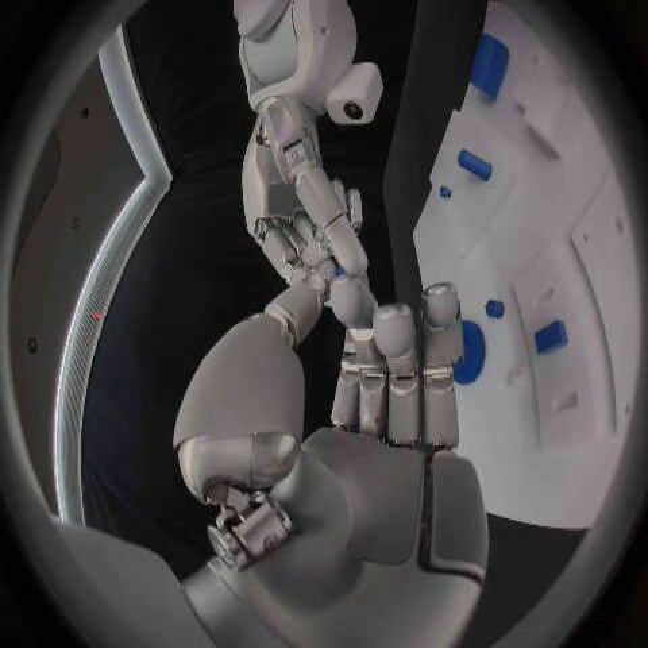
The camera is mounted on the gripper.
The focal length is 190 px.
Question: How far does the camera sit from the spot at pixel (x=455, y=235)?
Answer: That's 21.0 centimetres.

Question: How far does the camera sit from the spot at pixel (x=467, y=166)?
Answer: That's 12.4 centimetres.

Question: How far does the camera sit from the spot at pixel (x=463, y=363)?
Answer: That's 17.0 centimetres.

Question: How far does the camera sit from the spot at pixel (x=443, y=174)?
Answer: That's 21.5 centimetres.

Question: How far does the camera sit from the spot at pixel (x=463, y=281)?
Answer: That's 19.8 centimetres.

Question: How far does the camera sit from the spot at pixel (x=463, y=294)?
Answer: That's 19.9 centimetres.

